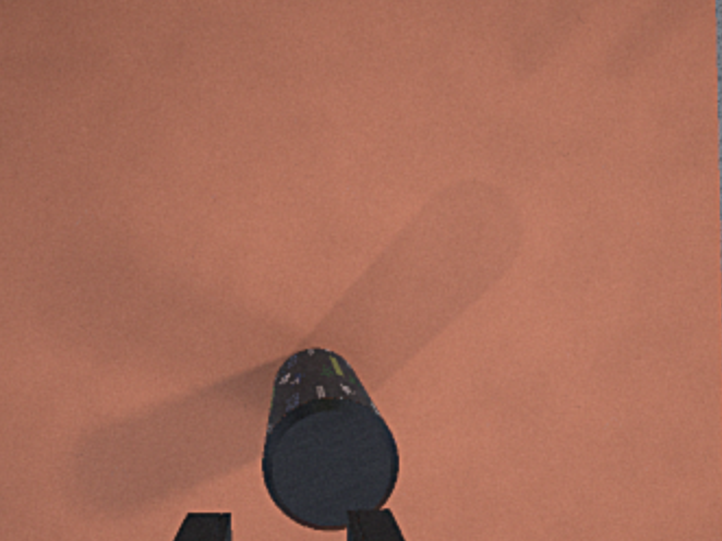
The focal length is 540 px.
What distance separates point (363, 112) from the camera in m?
0.333

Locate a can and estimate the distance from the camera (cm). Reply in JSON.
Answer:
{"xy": [326, 443], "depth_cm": 19.7}

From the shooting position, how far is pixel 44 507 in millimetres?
307

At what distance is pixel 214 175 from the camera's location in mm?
321

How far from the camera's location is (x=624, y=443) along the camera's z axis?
1.172 ft

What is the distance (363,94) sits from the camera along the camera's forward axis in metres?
0.333

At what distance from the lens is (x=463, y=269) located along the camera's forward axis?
1.123ft

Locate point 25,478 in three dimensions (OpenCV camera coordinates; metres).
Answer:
(-0.210, 0.129, 0.305)

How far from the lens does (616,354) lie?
0.356 m

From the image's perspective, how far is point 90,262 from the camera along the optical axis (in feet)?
1.020

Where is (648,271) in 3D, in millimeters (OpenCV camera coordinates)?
(177, 2, 358)
